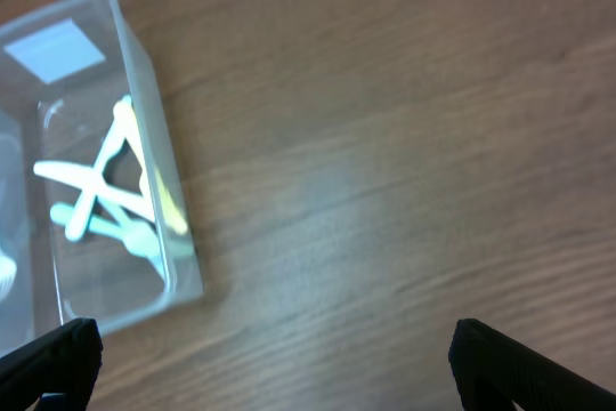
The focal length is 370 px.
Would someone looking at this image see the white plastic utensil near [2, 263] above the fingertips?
yes
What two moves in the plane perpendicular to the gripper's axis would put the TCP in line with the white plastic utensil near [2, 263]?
left by 30.0 cm and down by 15.9 cm
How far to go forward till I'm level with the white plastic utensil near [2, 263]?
27.1 cm
